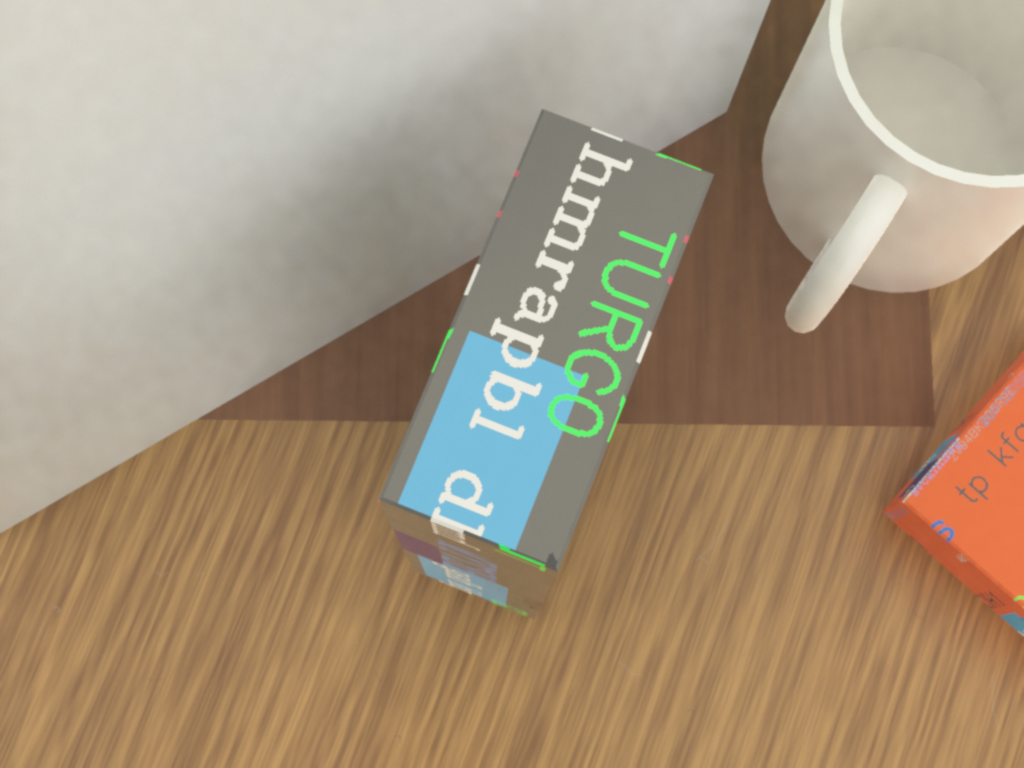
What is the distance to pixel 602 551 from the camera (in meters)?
0.503

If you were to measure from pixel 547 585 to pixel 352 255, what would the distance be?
121 mm

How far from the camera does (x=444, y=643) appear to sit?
49.6cm

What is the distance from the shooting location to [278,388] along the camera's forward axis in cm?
51.0

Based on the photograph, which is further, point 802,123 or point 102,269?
point 802,123

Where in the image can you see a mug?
(928, 104)

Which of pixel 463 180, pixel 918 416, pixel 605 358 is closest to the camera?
pixel 605 358

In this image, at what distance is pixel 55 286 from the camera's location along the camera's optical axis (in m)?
0.347

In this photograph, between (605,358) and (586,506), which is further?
(586,506)

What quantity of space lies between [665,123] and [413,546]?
0.166 meters

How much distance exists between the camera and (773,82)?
533mm

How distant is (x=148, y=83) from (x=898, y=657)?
30.8cm

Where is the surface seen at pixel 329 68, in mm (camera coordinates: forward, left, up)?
(325, 36, 62)

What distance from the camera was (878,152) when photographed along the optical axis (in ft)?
1.392

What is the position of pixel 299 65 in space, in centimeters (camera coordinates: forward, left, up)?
(31.6, 4.1, 6.1)

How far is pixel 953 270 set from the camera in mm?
500

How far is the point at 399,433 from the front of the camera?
50.9 centimetres

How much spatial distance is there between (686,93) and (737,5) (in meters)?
0.052
